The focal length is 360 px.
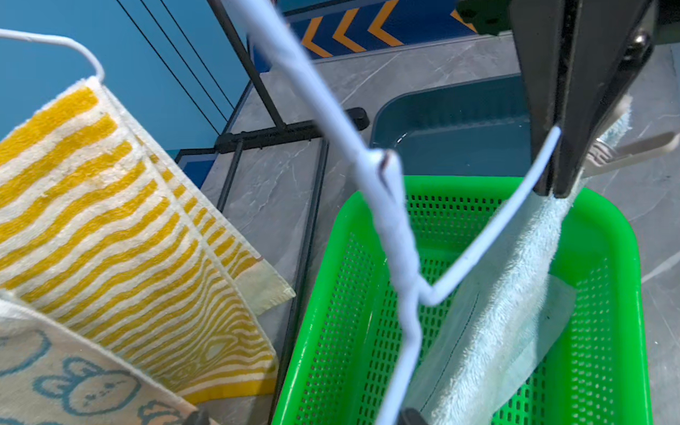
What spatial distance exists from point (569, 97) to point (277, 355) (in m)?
0.409

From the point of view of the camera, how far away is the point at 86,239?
0.714 ft

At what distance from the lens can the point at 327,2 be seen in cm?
77.0

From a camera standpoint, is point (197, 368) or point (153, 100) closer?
point (197, 368)

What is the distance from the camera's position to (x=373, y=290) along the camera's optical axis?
17.99 inches

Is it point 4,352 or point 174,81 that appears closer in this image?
point 4,352

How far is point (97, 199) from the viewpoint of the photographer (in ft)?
0.681

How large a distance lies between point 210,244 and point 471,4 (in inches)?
9.67

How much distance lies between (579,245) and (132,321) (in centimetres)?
40.4

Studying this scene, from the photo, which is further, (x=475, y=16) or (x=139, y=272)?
(x=139, y=272)

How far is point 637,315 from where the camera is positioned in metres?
0.288

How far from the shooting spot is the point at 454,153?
1.779 feet

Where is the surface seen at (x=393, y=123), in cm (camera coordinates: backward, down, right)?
(-56.4, -12.6, 7.8)

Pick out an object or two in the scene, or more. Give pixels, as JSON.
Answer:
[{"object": "hanger wire", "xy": [391, 220]}]

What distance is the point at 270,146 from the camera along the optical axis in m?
0.692

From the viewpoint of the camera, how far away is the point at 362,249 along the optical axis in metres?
0.440

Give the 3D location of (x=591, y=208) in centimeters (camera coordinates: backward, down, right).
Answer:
(-34.3, -0.2, 22.0)

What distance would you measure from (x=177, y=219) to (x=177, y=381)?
220 mm
